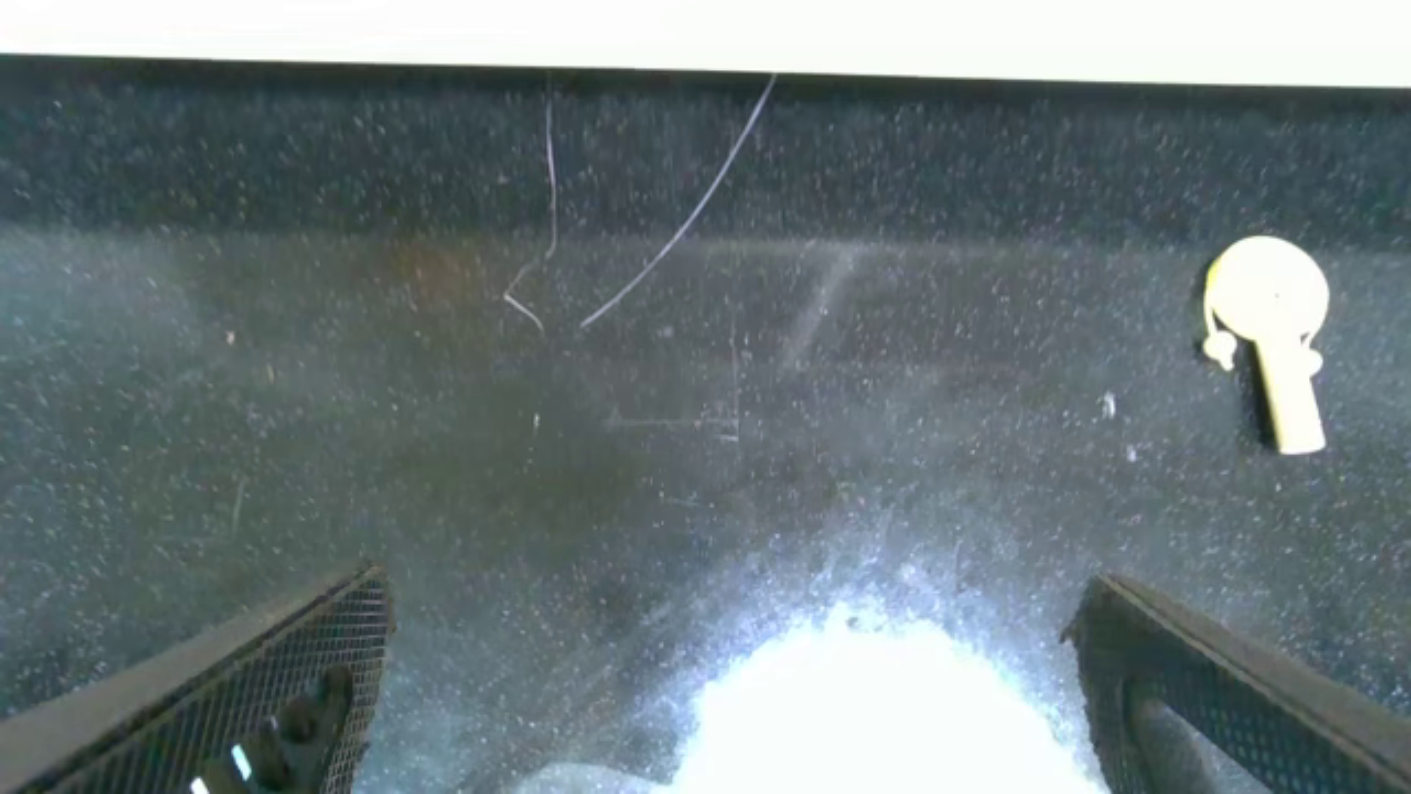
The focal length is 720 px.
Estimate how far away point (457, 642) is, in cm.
29.2
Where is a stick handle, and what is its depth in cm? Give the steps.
Pixel: (1290, 400)
Edges: (1282, 340), (1304, 453)
Apparent span = √((1304 - 1282)² + (453 - 340)²) = 115 px
True span ≈ 5.1 cm
Depth = focal length · true span / apparent span = 720 · 5.1 / 115 = 31.9 cm
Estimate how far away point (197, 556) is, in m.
0.299
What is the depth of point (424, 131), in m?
0.349
